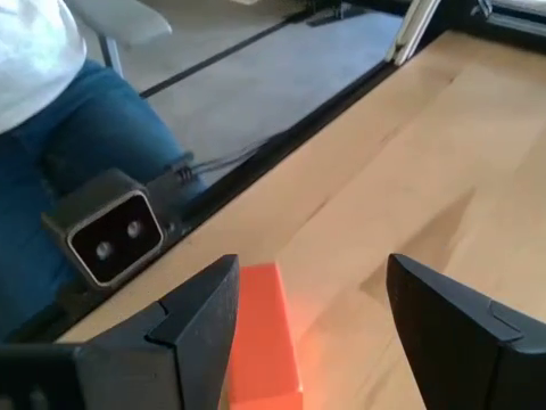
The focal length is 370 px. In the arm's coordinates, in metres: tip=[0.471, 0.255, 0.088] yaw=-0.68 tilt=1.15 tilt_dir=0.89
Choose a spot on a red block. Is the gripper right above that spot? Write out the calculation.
Red block: at (264, 383)
Spot straight below the gripper: (306, 381)
Error right in the image ≈ -0.018 m
Error up in the image ≈ -0.011 m
Image right, in the arm's axes = (cos(yaw), sin(yaw)) = (cos(-0.68), sin(-0.68)) = (0.778, -0.629)
Image up, in the arm's axes = (-sin(yaw), cos(yaw)) = (0.629, 0.778)
Move = error right × image right + error up × image up = -0.018 × (0.778, -0.629) + (-0.011) × (0.629, 0.778) = (-0.021, 0.003) m
Goal = tip + move = (0.471, 0.255) + (-0.021, 0.003) = (0.450, 0.258) m
Length of the move = √((-0.021)² + 0.003²) = 0.021 m
Lined up (within 0.02 m)? 0.021 ≥ 0.02, so no
